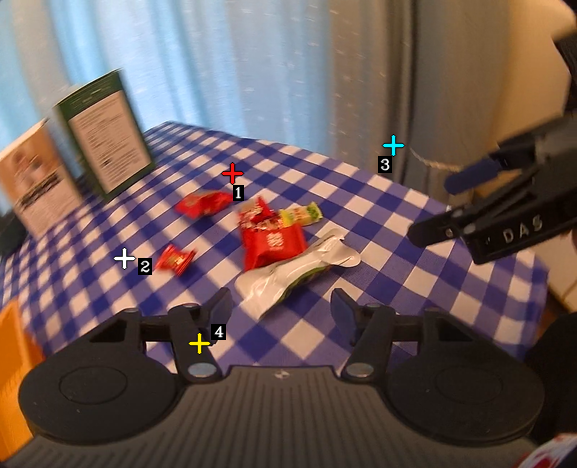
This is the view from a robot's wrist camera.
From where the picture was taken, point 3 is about 117.2 centimeters away.
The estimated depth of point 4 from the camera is 7.2 centimeters.
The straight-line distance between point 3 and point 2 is 122.2 centimeters.
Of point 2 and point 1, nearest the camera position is point 2.
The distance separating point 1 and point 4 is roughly 35.3 centimeters.
